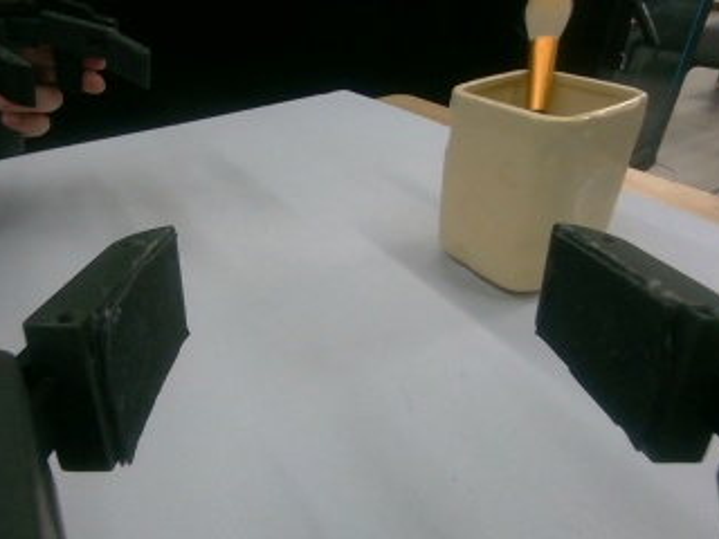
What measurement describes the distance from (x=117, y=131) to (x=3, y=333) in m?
0.430

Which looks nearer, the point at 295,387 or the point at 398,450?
the point at 398,450

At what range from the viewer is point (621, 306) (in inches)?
3.33

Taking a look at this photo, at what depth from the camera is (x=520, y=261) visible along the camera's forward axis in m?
0.285

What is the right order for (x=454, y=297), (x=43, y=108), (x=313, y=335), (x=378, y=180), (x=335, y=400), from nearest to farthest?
1. (x=335, y=400)
2. (x=313, y=335)
3. (x=454, y=297)
4. (x=43, y=108)
5. (x=378, y=180)

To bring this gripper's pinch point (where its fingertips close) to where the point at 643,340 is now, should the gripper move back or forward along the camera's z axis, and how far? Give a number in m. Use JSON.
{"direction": "back", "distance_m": 0.033}

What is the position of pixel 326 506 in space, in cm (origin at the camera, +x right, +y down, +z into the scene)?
(-1.3, 9.3, 19.0)

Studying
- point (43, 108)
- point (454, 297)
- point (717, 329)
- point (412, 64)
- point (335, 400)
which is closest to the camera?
point (717, 329)

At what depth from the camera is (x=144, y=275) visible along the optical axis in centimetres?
8.1

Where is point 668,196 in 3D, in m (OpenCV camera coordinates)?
(0.281, -0.067, 0.463)

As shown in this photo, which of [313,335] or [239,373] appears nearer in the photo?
[239,373]

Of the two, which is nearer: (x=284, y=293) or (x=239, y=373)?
(x=239, y=373)

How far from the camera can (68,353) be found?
0.064 m

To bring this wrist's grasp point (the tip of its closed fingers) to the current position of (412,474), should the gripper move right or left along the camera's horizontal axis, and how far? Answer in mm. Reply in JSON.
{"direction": "right", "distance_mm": 20}

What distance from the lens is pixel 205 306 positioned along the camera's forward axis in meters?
0.296

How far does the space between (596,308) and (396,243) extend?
0.267 m

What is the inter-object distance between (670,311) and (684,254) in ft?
1.053

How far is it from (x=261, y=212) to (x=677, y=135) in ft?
8.926

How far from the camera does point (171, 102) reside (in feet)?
2.160

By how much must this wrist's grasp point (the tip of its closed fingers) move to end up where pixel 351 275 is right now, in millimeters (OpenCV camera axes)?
(-7, -5, 211)

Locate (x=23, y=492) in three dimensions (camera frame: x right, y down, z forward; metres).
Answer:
(-0.033, 0.022, 0.045)

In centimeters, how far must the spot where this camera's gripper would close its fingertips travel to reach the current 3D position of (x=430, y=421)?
13.2

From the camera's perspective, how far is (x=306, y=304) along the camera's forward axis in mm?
297

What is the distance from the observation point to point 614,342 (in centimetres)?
8.6

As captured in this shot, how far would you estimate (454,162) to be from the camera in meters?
0.296

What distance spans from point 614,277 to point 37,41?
1.209ft

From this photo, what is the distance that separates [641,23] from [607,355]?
67.20 inches
